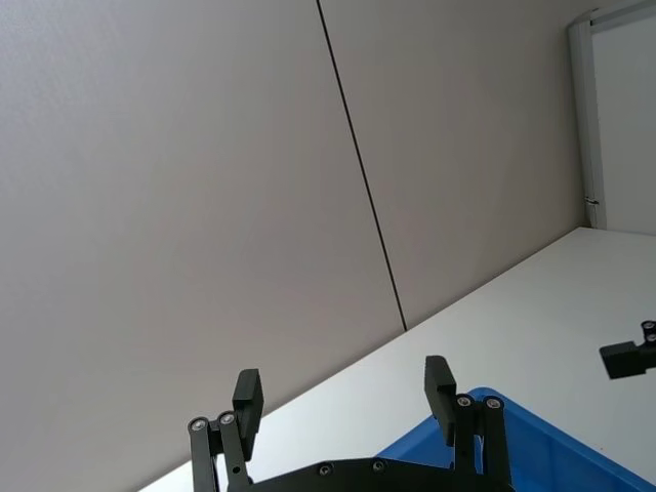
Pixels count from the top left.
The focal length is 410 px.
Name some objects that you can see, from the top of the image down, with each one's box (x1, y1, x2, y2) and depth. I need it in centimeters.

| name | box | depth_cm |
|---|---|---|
| whiteboard | [592, 15, 656, 234] | 60.7 |
| blue plastic bin | [379, 387, 656, 492] | 31.1 |

